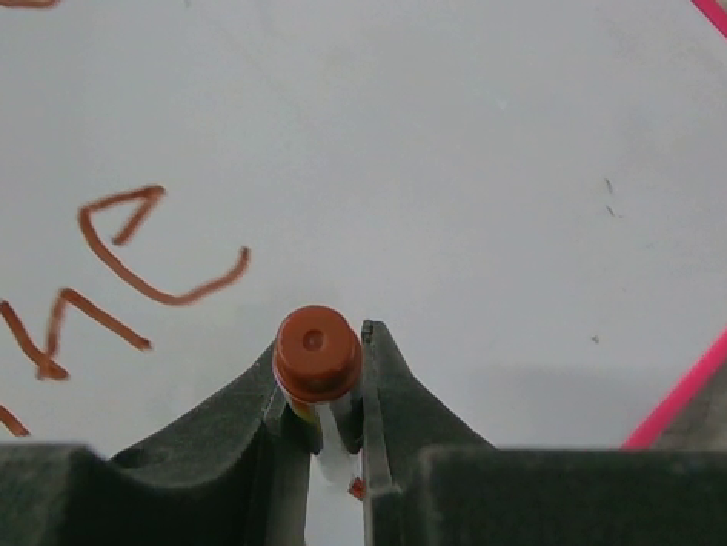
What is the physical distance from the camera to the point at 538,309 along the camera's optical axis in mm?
198

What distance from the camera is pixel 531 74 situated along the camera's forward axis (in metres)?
0.207

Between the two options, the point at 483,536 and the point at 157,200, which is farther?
the point at 157,200

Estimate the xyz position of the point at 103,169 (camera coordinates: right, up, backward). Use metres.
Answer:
(-0.076, 0.030, -0.194)

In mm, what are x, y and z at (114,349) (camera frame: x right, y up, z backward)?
(-69, -21, -186)

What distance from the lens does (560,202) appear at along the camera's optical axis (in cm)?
20.3

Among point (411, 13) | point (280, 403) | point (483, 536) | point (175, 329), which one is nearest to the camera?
point (483, 536)

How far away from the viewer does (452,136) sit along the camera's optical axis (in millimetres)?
201

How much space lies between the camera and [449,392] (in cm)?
19.3

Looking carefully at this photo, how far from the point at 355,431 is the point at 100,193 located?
0.124 metres

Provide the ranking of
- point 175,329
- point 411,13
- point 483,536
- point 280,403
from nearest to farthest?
point 483,536, point 280,403, point 175,329, point 411,13

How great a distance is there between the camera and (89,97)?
0.638ft

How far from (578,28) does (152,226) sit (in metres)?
0.147

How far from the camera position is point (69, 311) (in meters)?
0.188

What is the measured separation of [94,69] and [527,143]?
0.132 meters

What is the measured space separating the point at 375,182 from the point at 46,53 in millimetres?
104

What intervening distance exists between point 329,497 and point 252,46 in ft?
0.434

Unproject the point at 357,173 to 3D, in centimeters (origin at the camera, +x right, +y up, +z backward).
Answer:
(-0.2, 3.0, -19.7)

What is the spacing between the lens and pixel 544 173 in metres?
0.203

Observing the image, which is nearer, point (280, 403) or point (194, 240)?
point (280, 403)

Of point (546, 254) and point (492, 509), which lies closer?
point (492, 509)

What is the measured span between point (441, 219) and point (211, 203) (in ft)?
0.223

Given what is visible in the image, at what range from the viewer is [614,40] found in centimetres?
21.2
